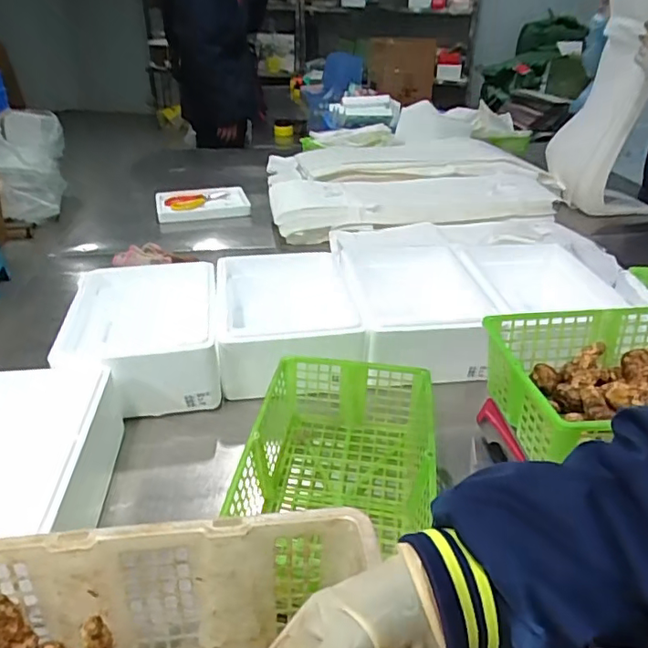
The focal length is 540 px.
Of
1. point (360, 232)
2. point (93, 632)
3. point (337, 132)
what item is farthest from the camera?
point (337, 132)

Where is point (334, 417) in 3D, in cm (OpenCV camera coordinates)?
(1.6, 14.1, 81.6)

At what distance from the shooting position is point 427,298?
107.8 cm

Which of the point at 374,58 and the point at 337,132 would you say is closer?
the point at 337,132

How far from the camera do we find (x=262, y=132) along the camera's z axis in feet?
7.457

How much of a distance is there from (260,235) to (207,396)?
26.25 inches

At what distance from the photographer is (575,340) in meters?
0.702

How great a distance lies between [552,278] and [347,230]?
0.484 meters

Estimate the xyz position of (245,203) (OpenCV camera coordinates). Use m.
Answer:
(-0.215, -0.330, 1.481)

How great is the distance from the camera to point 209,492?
2.305 feet

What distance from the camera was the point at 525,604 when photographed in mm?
282

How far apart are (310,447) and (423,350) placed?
24.2cm

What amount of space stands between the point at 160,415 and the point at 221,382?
4.06 inches

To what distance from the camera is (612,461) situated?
0.338m

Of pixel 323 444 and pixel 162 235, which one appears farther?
pixel 162 235

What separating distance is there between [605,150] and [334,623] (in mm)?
1593

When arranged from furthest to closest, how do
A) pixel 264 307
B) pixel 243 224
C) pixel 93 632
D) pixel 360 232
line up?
pixel 243 224 > pixel 360 232 > pixel 264 307 > pixel 93 632

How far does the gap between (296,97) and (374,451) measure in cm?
213.8

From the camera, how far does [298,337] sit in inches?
32.04

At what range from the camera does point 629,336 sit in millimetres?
716

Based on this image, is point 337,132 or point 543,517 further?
point 337,132

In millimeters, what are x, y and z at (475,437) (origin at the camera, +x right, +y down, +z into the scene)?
(227, 170, 814)

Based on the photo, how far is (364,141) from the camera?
175.1 centimetres
